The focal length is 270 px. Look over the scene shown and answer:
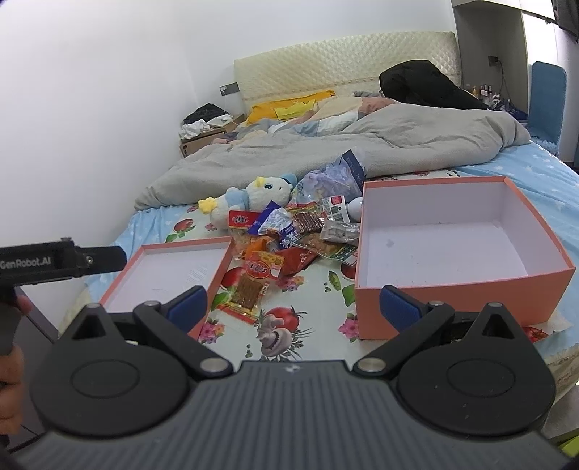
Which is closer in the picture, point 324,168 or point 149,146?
point 324,168

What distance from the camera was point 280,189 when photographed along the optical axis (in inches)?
27.37

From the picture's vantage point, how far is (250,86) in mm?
1955

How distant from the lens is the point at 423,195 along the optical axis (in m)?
0.523

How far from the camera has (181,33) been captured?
1802 mm

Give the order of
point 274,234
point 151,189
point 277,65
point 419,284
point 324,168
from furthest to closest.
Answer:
point 277,65, point 151,189, point 324,168, point 274,234, point 419,284

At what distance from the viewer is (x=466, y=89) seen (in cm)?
163.2

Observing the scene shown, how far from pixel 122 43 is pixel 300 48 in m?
1.307

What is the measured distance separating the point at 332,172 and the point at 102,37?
5.462 feet

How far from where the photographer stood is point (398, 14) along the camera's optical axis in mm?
1479

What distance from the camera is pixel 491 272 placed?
0.395 meters

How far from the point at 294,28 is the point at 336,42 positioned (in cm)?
35.8

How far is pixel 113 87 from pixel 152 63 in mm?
501

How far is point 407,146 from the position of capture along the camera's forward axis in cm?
84.9

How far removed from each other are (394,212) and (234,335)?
1.356ft

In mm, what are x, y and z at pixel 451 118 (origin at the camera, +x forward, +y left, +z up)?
(851, -604, 403)

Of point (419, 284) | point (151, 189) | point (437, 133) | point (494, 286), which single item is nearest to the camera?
point (494, 286)

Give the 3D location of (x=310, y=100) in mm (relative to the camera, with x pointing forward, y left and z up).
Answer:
(1723, -115, 846)

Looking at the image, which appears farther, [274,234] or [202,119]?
[202,119]

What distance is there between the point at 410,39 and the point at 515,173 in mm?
1525

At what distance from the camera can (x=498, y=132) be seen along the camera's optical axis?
0.719 metres

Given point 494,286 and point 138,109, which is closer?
point 494,286

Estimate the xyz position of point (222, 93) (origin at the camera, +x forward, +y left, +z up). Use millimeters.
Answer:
(2106, 628, 1133)
